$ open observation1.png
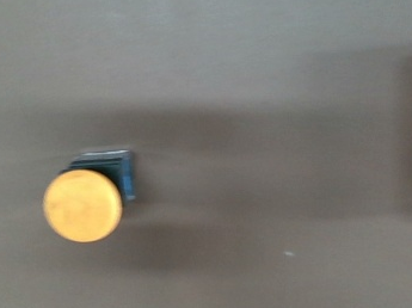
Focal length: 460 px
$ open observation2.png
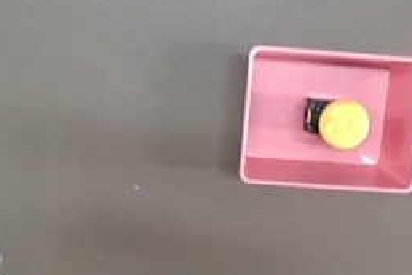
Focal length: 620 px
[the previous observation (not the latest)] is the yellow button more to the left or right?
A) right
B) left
B) left
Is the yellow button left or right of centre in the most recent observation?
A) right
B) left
A) right
